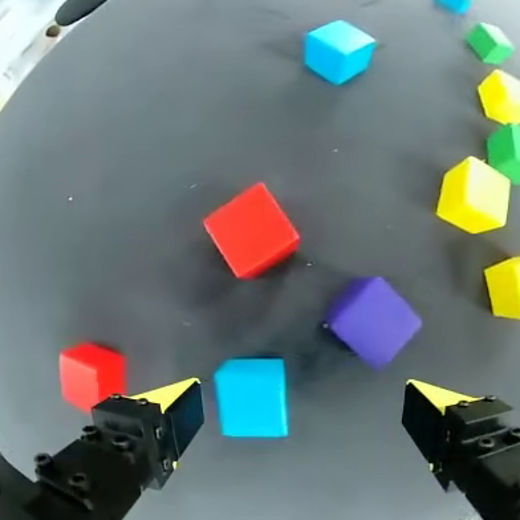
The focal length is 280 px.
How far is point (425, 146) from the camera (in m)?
0.15
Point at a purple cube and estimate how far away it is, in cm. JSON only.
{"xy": [370, 316], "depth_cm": 11.2}
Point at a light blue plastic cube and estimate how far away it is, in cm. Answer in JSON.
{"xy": [250, 385], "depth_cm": 9.5}
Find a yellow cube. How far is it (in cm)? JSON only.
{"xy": [476, 190], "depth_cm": 11.5}
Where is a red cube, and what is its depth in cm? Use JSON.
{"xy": [252, 232], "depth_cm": 11.1}
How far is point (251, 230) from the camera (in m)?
0.11
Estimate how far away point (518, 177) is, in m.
0.14
